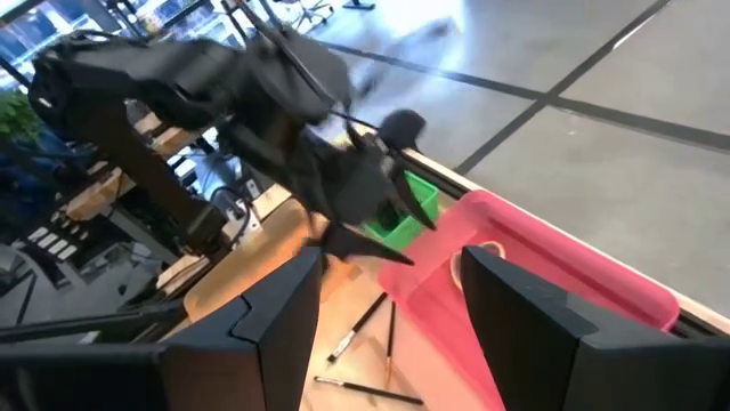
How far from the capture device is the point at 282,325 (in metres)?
0.070

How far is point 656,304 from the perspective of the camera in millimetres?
343

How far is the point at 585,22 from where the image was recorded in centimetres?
228.4

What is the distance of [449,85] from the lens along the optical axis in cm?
247.9

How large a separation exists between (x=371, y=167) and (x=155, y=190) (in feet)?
1.335

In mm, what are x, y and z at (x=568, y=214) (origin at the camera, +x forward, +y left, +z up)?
(1442, -799, -45)

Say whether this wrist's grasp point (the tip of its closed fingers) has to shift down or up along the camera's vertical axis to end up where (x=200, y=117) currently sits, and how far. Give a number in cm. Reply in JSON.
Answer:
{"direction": "up", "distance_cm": 8.4}

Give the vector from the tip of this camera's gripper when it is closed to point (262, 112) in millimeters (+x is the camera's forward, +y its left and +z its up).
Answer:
(168, 85, 86)

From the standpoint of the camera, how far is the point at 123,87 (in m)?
0.333

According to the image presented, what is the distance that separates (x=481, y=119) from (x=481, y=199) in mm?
1717

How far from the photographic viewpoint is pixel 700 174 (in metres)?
1.318

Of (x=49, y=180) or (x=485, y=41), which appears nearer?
(x=49, y=180)

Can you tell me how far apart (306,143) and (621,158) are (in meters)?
1.634

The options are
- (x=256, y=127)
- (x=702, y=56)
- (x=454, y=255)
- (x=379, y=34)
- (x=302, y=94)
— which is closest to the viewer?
(x=302, y=94)

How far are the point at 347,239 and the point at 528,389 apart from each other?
267 millimetres

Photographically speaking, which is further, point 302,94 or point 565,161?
point 565,161

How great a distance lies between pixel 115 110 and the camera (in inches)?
18.50

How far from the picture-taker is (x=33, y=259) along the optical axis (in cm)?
154.9

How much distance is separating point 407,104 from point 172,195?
7.102 feet

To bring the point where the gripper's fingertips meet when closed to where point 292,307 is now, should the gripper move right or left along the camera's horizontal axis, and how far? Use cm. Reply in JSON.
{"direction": "left", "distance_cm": 2.5}

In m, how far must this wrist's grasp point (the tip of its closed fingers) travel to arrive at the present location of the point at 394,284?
0.390

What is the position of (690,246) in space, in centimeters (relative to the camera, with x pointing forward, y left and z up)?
(117.6, -104.4, -13.9)

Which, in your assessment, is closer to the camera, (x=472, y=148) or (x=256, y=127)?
(x=256, y=127)

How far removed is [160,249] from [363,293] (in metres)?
1.456

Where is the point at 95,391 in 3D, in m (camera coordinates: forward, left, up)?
(0.035, 0.025, -0.018)

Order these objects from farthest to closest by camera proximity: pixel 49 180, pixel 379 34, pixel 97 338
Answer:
pixel 379 34
pixel 49 180
pixel 97 338

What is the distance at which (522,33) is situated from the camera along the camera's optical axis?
2.519m
